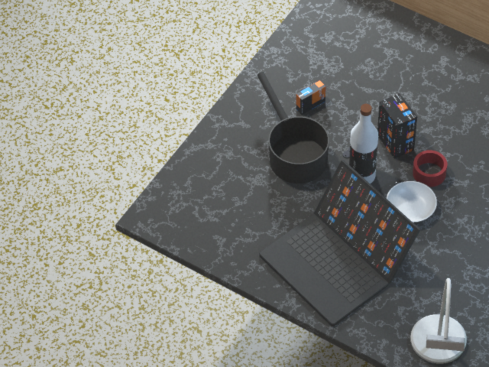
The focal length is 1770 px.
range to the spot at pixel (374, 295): 4.78 m
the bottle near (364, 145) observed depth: 4.86 m
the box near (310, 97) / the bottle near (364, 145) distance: 0.33 m
